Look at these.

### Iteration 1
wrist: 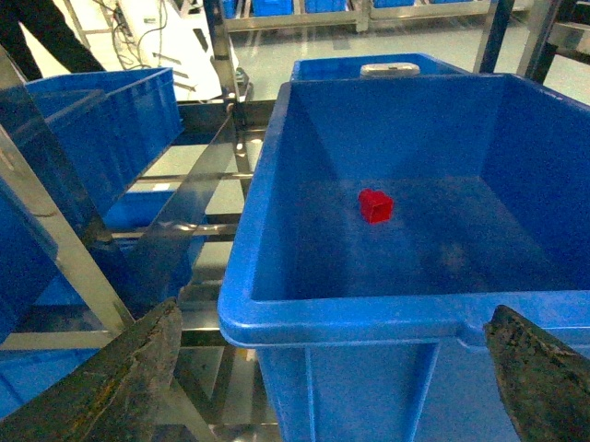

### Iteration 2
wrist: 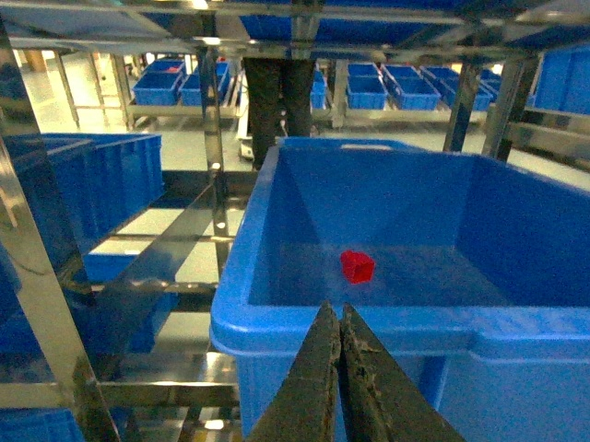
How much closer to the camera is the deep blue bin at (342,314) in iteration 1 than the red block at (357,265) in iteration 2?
35.3 cm

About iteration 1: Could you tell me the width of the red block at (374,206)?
~5.1 cm

